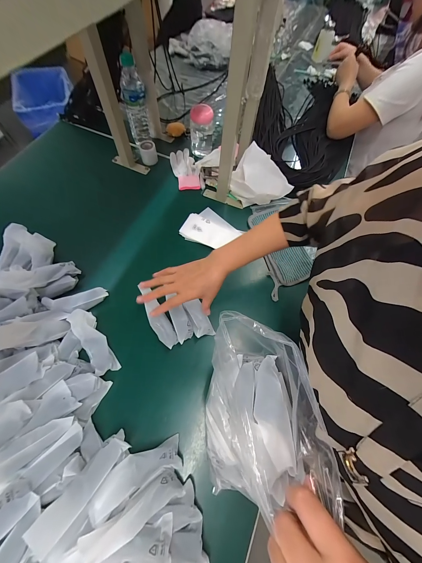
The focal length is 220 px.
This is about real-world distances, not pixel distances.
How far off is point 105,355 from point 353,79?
4.207 ft

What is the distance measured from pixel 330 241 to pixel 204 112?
1.947 feet

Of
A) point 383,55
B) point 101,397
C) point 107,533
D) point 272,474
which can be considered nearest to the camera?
point 272,474

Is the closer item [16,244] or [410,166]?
[410,166]

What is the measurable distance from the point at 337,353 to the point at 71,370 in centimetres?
45.5

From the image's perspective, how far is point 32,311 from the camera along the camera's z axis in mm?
474

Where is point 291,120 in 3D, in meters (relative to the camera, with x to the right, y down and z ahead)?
(0.325, -0.647, 0.889)

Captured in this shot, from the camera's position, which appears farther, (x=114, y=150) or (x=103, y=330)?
(x=114, y=150)

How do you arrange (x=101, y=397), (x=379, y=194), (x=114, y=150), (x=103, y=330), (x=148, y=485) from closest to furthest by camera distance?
(x=379, y=194)
(x=148, y=485)
(x=101, y=397)
(x=103, y=330)
(x=114, y=150)

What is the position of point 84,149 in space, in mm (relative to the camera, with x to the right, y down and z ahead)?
(-435, -453, 756)

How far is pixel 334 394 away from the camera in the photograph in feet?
0.69

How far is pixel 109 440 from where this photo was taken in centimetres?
37.7

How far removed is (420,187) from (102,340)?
1.750ft

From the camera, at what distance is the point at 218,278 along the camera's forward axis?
414mm

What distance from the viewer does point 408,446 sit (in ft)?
0.50

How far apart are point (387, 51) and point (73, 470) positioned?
79.30 inches

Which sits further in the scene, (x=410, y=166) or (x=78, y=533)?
(x=78, y=533)

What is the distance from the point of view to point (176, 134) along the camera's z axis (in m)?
0.79

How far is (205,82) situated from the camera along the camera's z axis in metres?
1.03

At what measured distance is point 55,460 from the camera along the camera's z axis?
1.129ft

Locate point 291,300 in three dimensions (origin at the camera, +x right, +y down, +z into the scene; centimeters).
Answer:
(19.8, 4.7, 53.9)

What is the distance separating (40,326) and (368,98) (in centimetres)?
109.7

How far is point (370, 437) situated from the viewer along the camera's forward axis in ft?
0.57
